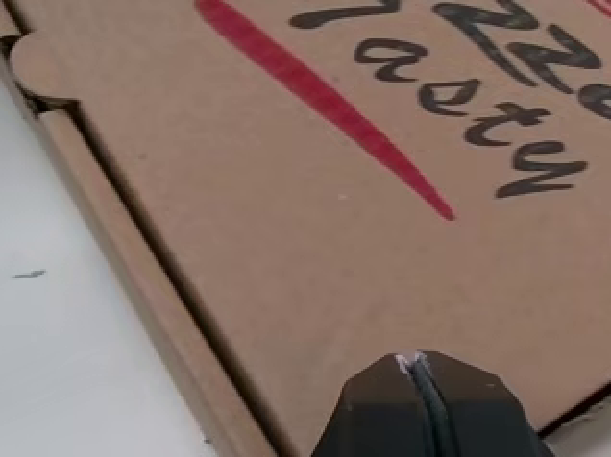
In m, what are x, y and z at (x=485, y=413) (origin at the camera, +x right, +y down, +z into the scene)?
(0.018, 0.018, 0.072)

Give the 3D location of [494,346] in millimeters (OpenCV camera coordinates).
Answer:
(27, 17, 107)

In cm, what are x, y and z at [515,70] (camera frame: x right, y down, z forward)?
(3.8, -2.8, 13.6)

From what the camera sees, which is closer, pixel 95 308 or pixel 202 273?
pixel 202 273

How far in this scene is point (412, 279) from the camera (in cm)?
11.1

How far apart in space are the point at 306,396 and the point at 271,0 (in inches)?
2.81

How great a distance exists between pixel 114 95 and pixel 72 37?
0.01 meters

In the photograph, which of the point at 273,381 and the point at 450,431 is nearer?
the point at 450,431

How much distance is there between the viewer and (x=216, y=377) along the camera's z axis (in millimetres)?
104

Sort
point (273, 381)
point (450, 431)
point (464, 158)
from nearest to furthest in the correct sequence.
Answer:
point (450, 431) → point (273, 381) → point (464, 158)

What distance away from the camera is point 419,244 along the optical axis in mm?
114

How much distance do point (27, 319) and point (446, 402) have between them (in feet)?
0.30

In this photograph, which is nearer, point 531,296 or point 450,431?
point 450,431

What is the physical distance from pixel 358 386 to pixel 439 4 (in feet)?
0.29

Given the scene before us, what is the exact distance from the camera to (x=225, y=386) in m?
0.10

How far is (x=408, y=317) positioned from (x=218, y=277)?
0.03 m

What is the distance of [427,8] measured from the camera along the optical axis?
0.462 feet

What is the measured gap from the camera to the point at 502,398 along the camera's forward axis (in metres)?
0.07

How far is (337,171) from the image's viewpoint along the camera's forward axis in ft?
0.39

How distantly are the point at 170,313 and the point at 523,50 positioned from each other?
0.08m

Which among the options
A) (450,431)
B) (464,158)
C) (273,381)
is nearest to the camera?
(450,431)

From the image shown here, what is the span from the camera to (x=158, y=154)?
117mm

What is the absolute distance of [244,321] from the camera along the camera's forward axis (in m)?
0.10
